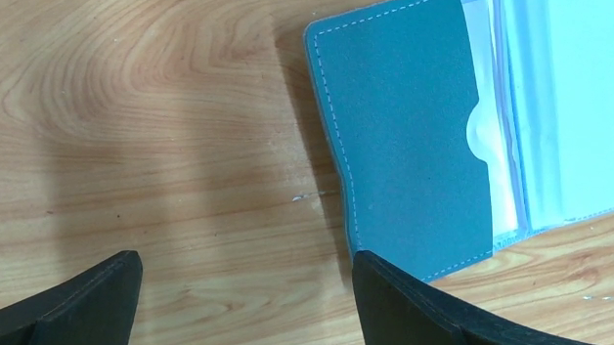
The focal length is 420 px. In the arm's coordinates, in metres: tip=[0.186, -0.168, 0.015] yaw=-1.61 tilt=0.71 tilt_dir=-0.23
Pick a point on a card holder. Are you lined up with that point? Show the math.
Card holder: pixel (481, 75)
Spot straight below the gripper: (240, 249)
Gap right in the picture ≈ 0.084 m
Gap up in the picture ≈ 0.064 m
Picture right, in the arm's axes = (cos(yaw), sin(yaw)) = (cos(-1.61), sin(-1.61)) = (-0.039, -0.999)
Picture up, in the arm's axes = (-sin(yaw), cos(yaw)) = (0.999, -0.039)
Move = gap right * picture right + gap up * picture up = 0.084 * (-0.039, -0.999) + 0.064 * (0.999, -0.039) = (0.061, -0.086) m
New position = tip + move = (0.186, -0.168) + (0.061, -0.086) = (0.247, -0.254) m
Length of the move = sqrt(0.061^2 + (-0.086)^2) = 0.105 m
Lined up (within 0.02 m)? 0.105 >= 0.02, so no
